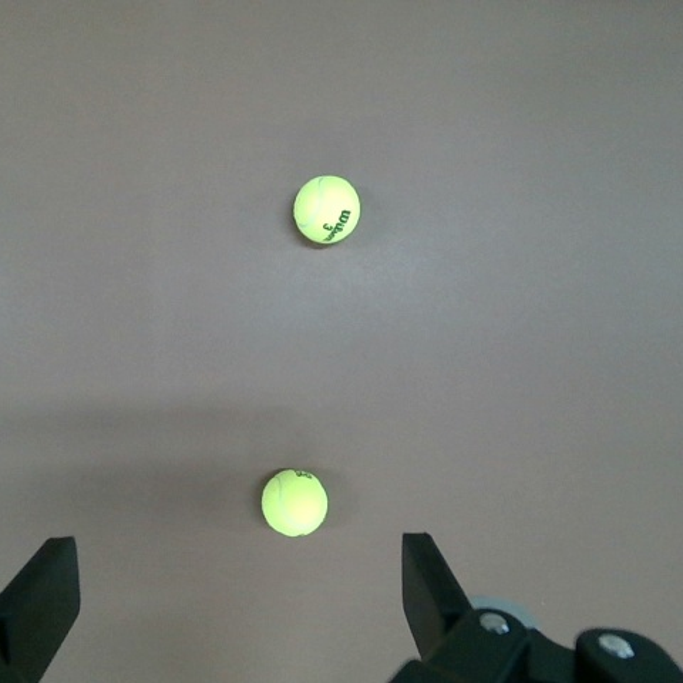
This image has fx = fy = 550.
1. How far must I translate sideways so my jaws align with the tennis ball at (327,207) in millimeters?
The left-right offset of the tennis ball at (327,207) with respect to the end effector is 65 mm to the right.
2. Moving forward 700 mm along where it's aimed, does the hand stay short of the tennis ball at (327,207)? (Y/N)
N
